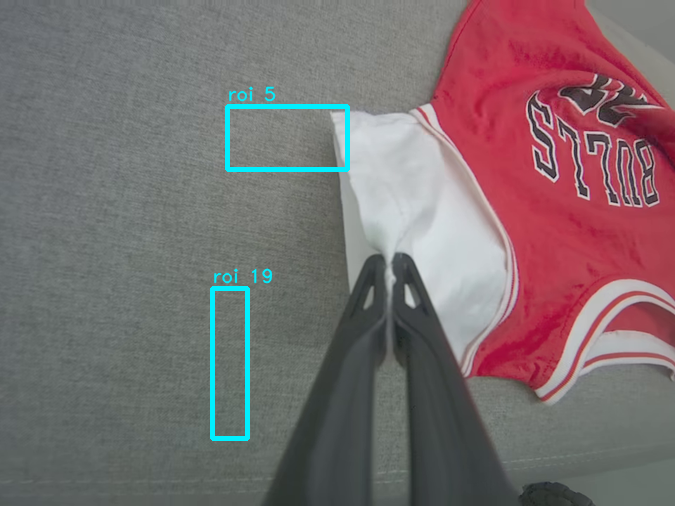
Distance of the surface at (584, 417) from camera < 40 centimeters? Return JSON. {"estimate": true}
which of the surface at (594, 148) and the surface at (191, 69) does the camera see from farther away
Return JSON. {"estimate": "surface at (594, 148)"}
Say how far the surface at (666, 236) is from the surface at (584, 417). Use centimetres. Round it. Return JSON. {"estimate_cm": 17}
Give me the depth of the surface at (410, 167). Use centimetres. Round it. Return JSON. {"estimate_cm": 14}
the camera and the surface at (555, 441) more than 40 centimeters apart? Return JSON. {"estimate": false}
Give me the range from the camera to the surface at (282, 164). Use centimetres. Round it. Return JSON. {"estimate_cm": 17}
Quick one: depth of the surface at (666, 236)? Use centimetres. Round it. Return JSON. {"estimate_cm": 25}
